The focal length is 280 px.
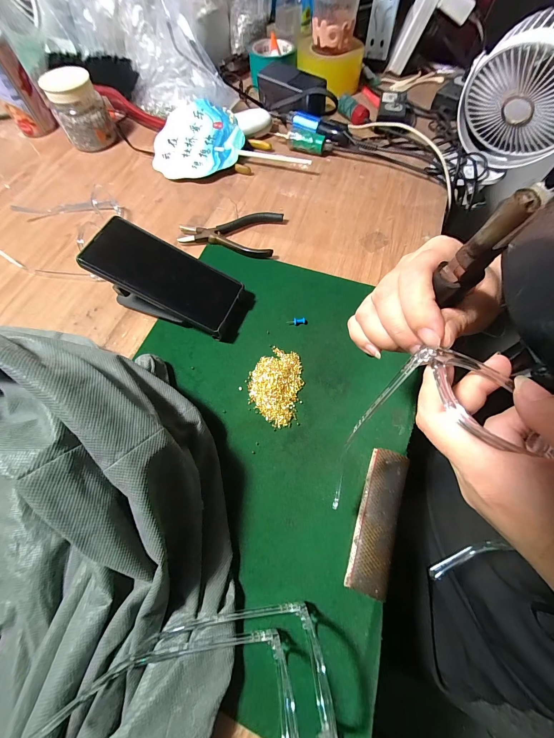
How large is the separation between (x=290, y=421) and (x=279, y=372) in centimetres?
5.4

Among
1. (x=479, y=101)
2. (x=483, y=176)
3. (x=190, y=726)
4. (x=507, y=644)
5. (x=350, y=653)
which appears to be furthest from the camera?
(x=483, y=176)

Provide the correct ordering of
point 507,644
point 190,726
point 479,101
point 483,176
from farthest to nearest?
point 483,176
point 479,101
point 507,644
point 190,726

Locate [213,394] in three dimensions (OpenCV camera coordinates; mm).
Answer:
(-70, 28, 305)

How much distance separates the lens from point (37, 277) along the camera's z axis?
0.38 metres

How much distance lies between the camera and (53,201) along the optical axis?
449 millimetres

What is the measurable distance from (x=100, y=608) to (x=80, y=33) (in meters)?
0.91

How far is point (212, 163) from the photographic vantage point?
1.490 feet

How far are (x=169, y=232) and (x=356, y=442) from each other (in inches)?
15.23

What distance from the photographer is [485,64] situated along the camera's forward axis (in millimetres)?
351

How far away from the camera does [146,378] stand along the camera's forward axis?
259 mm

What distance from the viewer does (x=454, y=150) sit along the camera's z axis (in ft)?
1.45

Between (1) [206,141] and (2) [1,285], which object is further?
(1) [206,141]

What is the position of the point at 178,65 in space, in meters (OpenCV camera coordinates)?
(-0.174, -0.540, 0.496)

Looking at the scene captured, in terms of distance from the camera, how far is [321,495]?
0.26 metres

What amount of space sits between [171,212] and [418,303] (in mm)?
422

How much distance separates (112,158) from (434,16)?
0.62 meters

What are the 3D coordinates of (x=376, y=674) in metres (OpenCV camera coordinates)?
(0.074, 0.229, 0.208)

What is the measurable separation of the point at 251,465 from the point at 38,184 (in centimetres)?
58.4

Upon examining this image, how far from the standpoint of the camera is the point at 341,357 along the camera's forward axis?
0.32m

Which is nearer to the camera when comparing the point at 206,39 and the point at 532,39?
the point at 532,39

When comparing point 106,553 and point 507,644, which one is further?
point 507,644

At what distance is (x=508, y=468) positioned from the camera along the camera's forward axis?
10.9 centimetres
